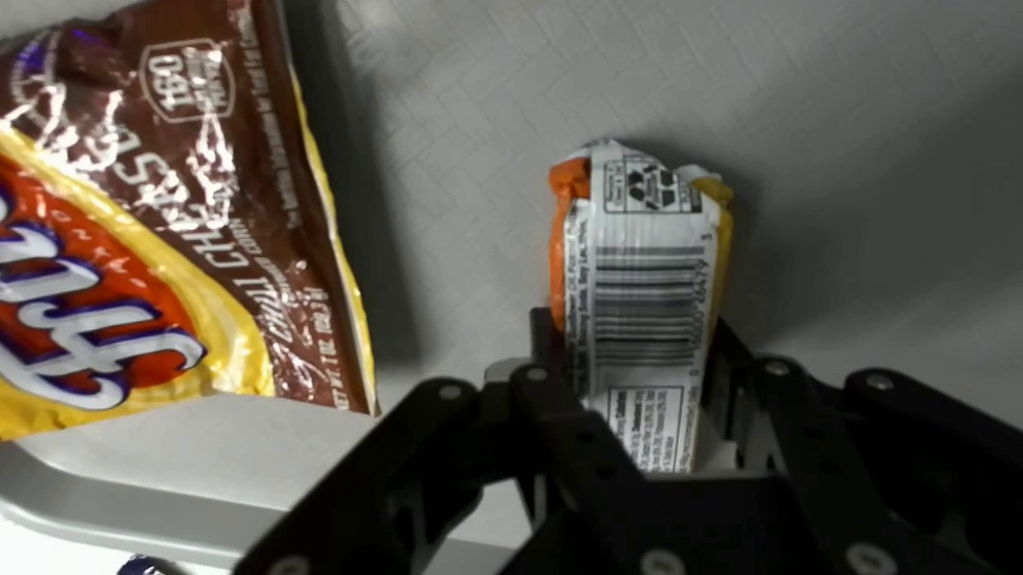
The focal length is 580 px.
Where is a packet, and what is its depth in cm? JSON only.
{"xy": [641, 234], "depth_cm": 13.4}
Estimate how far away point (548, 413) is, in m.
0.105
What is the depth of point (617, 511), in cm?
7.7
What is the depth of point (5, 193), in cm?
14.6
